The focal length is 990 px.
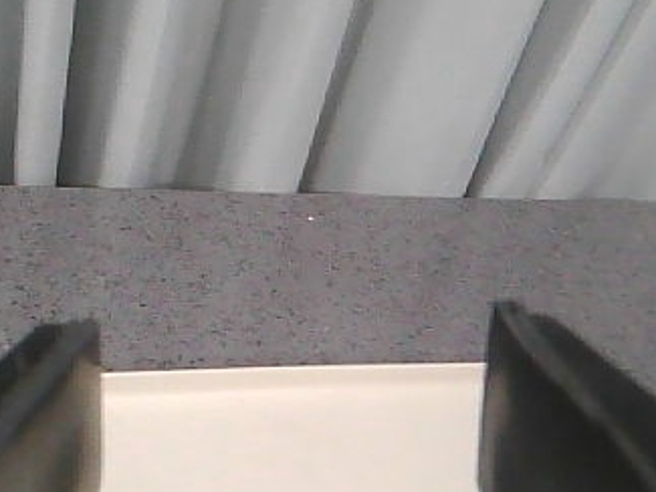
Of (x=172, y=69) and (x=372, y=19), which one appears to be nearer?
(x=172, y=69)

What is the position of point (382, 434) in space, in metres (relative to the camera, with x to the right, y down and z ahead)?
(0.028, 0.098, 0.533)

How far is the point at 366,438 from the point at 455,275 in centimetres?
17.6

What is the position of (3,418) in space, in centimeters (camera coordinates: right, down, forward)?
(-2.9, 1.5, 9.1)

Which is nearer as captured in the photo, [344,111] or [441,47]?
[441,47]

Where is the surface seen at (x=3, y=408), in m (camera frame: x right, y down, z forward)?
(-0.030, 0.015, 0.092)

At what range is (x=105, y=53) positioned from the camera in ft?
2.02

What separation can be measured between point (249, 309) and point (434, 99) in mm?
216

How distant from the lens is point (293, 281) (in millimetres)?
617

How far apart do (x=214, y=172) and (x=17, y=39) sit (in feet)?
0.58

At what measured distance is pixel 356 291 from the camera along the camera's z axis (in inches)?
24.70

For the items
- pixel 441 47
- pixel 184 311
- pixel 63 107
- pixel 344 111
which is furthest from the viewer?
pixel 344 111

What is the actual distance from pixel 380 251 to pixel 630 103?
0.814 feet

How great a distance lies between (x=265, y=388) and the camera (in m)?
0.53

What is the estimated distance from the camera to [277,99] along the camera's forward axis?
0.65m

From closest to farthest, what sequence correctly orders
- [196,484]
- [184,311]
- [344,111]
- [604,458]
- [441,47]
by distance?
1. [604,458]
2. [196,484]
3. [184,311]
4. [441,47]
5. [344,111]

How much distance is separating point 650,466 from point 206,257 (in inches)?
21.26

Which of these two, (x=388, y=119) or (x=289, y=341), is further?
(x=388, y=119)

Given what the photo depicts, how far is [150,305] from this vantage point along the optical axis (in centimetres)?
56.5

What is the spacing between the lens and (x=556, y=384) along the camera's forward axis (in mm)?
98

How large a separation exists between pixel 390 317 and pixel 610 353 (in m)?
0.15

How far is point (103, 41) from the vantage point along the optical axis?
0.61 meters

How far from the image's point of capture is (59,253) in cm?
57.9
